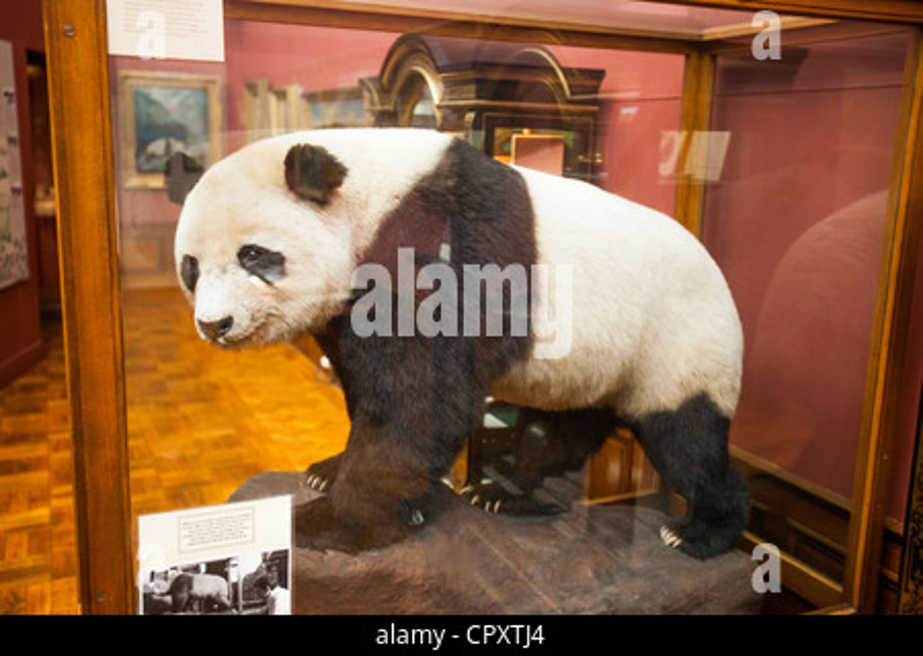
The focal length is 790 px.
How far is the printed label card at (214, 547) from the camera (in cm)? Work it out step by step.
Endpoints: (138, 554), (292, 554)
Actual size ≈ 22.1 cm
Apparent size = 292 − 138 = 154 px
Depth = focal length × actual size ÷ apparent size = 790 × 22.1 ÷ 154 = 113.4 cm
